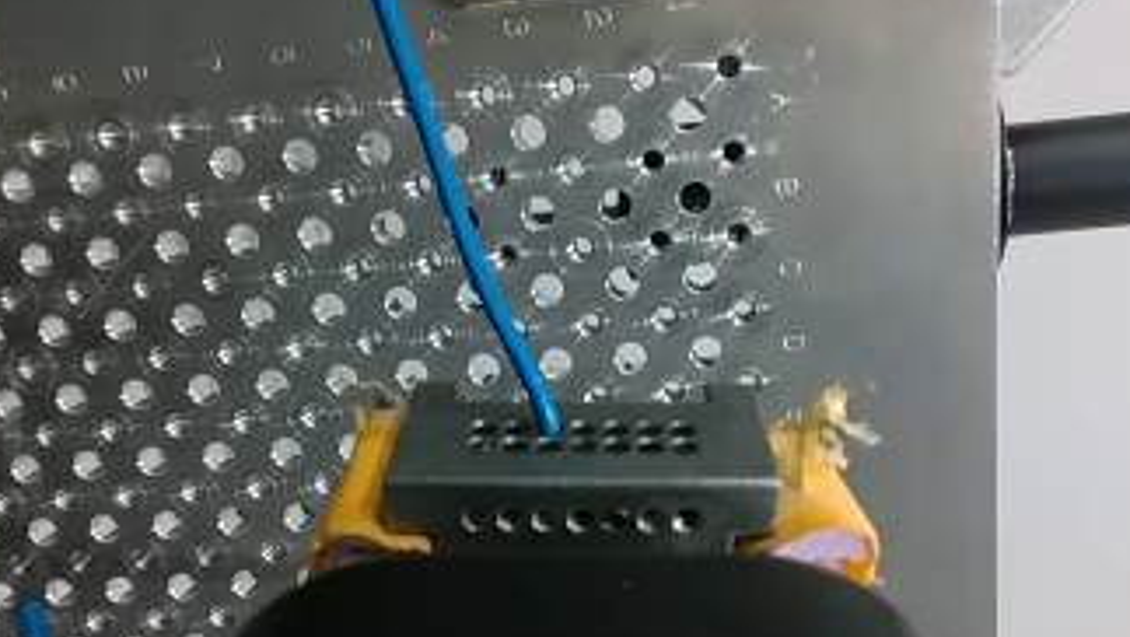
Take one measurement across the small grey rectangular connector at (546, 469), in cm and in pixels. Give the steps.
Physical span ≈ 4.2 cm
Endpoints: (393, 469), (774, 469)
Span in the image = 774 − 393 = 381 px
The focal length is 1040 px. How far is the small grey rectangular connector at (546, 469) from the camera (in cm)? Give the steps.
Distance = focal length × physical span / span in the image = 1040 × 4.2 / 381 = 11.5 cm
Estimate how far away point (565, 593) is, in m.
0.086
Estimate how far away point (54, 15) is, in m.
0.272
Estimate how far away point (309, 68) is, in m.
0.268
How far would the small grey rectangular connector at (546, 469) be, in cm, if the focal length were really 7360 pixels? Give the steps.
Distance = focal length × physical span / span in the image = 7360 × 4.2 / 381 = 81.1 cm
